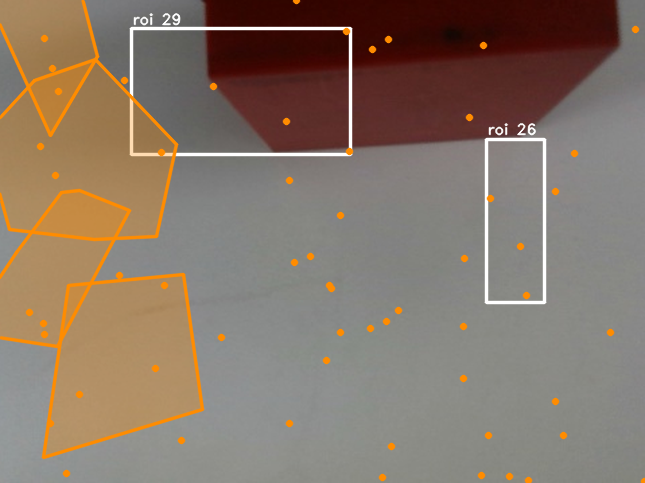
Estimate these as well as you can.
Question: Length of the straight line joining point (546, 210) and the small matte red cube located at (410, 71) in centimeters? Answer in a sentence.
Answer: They're about 5.5 centimeters apart.

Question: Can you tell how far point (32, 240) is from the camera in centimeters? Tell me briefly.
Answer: 12.3 centimeters or so.

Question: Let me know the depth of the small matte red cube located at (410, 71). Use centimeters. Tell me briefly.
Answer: Approximately 8.8 centimeters.

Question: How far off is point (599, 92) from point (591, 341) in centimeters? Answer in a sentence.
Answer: I get 5.3 centimeters.

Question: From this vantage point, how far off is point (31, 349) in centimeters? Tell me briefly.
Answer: Roughly 12.0 centimeters.

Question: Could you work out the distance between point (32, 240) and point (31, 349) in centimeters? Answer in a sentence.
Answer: I get 2.2 centimeters.

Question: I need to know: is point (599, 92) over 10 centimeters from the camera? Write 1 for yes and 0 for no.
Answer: 1

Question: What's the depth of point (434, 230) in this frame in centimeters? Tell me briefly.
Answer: Roughly 12.6 centimeters.

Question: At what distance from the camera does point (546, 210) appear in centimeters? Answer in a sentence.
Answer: It's about 12.7 centimeters away.

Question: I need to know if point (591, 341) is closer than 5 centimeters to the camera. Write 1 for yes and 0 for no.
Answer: 0

